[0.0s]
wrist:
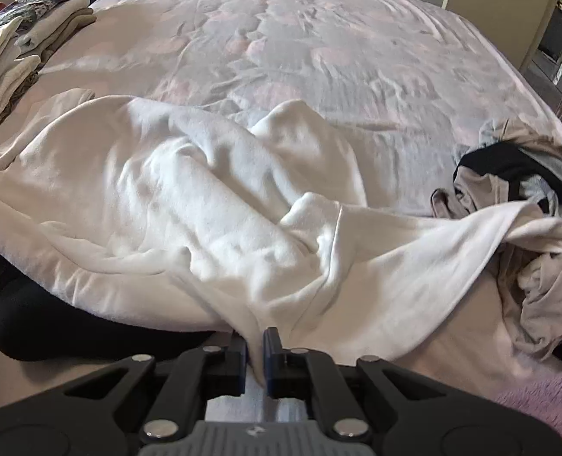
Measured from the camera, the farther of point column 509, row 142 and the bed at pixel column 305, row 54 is the bed at pixel column 305, row 54.
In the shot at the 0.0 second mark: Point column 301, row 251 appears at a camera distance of twenty-seven centimetres.
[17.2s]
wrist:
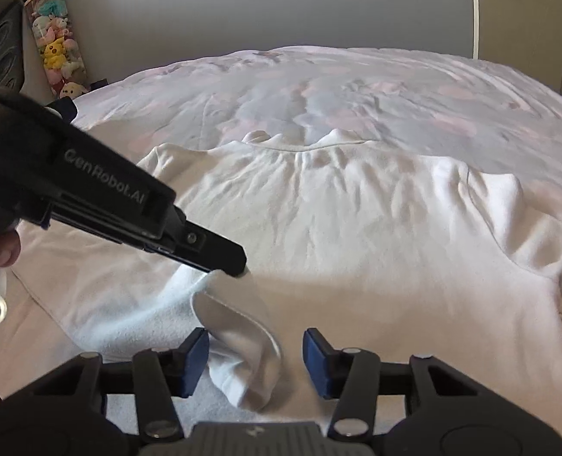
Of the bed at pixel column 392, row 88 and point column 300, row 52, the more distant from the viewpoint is point column 300, row 52.
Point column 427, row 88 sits fifty-four centimetres from the camera.
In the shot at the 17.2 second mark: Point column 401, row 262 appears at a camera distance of twenty-two centimetres.
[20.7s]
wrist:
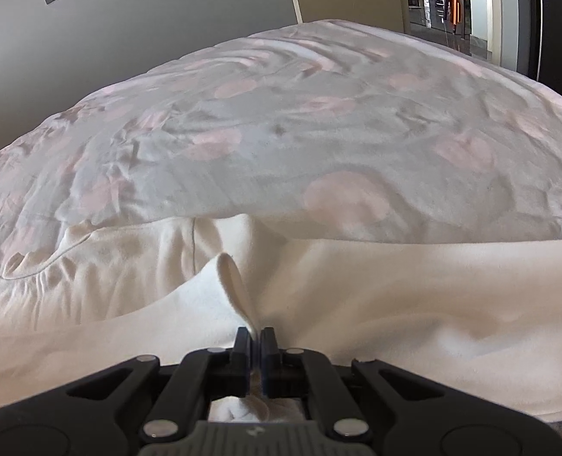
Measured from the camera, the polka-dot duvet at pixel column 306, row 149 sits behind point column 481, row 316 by fifteen centimetres.
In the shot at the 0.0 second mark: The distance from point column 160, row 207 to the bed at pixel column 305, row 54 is thirty-nine centimetres.
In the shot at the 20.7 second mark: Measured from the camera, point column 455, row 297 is eighteen centimetres away.
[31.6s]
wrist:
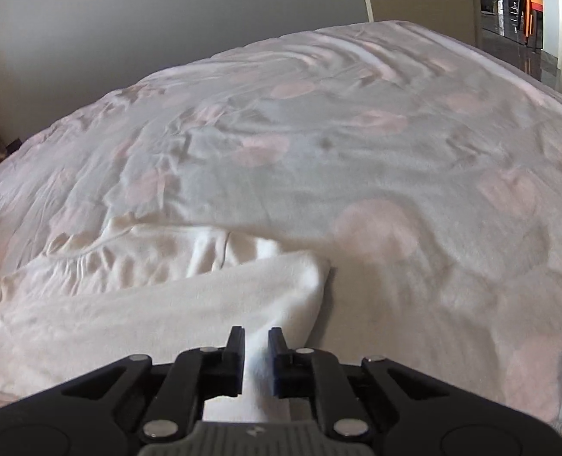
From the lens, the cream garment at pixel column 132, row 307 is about twenty-five centimetres away.
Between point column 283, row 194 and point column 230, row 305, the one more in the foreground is point column 230, row 305.
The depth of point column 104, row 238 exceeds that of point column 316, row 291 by eleven centimetres.
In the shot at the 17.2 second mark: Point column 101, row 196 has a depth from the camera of nine centimetres.
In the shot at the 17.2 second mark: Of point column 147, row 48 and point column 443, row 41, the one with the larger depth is point column 147, row 48.
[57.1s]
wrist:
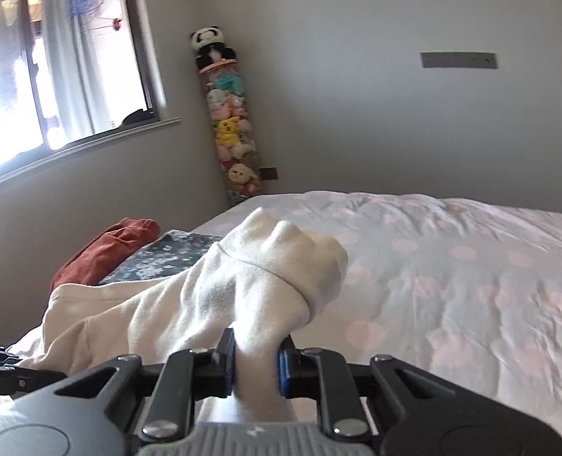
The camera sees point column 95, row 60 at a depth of two hundred thirty-seven centimetres.
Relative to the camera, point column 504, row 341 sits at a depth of forty-one centimetres.
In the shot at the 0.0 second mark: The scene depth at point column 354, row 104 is forty-three centimetres.
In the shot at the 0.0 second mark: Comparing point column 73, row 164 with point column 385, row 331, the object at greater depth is point column 73, row 164.
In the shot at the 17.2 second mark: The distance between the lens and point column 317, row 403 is fifteen centimetres.
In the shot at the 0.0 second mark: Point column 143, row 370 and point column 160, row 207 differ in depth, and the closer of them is point column 143, row 370.
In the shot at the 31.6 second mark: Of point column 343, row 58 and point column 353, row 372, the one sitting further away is point column 343, row 58.
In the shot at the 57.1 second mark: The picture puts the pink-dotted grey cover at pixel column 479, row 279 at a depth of fifty-eight centimetres.
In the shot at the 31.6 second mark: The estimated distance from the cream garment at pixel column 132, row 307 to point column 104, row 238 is twelve centimetres.
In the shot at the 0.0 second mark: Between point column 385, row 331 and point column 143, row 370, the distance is twenty-two centimetres.
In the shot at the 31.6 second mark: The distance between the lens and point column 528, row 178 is twenty-six centimetres.
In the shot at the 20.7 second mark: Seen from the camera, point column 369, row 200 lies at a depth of twenty-six centimetres.
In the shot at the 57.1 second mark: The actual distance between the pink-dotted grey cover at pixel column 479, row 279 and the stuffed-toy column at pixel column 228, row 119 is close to one hundred eighty-three centimetres.
